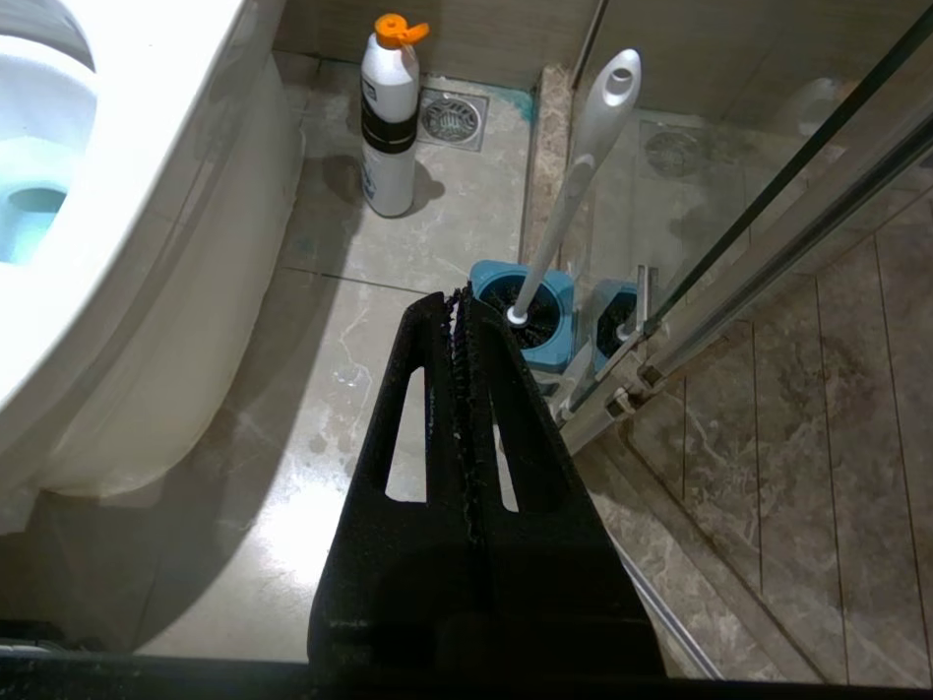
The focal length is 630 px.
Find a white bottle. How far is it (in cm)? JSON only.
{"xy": [391, 66], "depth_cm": 63.3}
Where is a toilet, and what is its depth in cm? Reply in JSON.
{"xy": [28, 145], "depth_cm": 54.9}
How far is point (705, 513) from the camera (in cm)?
68.5
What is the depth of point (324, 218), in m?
0.84
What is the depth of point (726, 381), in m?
0.75
